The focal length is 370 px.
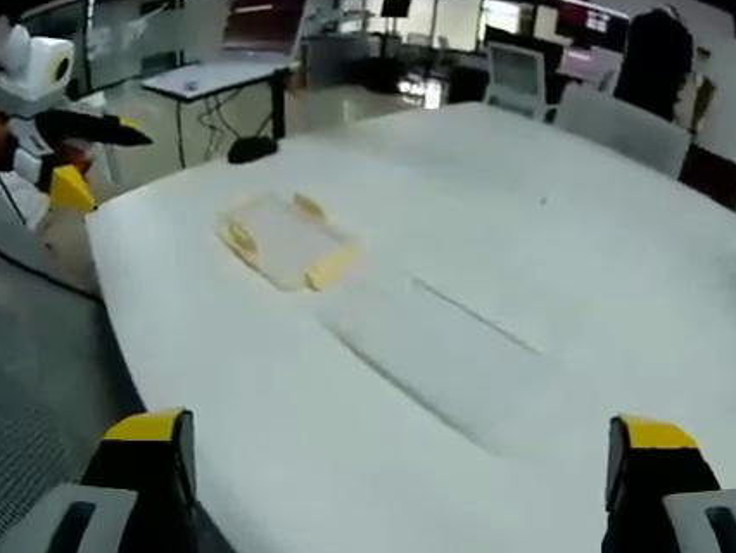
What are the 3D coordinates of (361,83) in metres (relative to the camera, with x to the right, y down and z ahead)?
(-0.123, -2.778, 4.779)

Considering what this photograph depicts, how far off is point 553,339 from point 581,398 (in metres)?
0.07

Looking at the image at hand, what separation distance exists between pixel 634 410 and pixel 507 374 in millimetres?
129

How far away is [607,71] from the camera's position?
2.38 meters

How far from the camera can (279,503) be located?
200 millimetres

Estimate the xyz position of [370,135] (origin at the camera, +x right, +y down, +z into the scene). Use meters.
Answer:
(0.003, -0.302, 0.747)

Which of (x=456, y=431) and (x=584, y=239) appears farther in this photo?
(x=584, y=239)

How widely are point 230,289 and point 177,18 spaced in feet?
20.02

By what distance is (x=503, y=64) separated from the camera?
207.0 centimetres

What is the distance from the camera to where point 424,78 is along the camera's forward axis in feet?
14.94

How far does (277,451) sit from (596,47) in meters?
3.68

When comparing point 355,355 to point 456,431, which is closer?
point 456,431

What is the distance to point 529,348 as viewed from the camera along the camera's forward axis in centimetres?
30.6

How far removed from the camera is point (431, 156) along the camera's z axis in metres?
0.66

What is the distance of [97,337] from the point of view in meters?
0.30

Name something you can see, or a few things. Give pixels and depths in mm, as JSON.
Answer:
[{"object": "container", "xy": [285, 239], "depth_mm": 423}]

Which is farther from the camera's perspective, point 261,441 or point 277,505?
point 261,441

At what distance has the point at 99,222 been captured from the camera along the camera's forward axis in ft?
1.49
